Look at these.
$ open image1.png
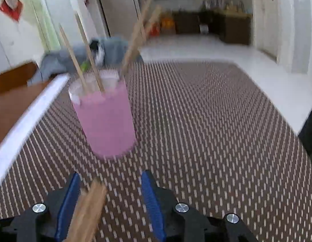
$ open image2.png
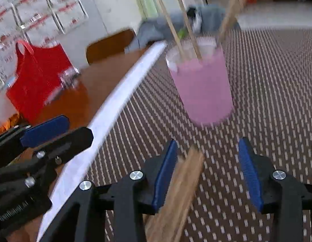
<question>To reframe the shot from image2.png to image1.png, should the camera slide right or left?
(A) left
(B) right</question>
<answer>(B)</answer>
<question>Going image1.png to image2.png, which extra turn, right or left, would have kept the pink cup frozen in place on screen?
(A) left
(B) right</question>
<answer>(B)</answer>
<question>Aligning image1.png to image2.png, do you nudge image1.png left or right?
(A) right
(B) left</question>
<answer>(A)</answer>
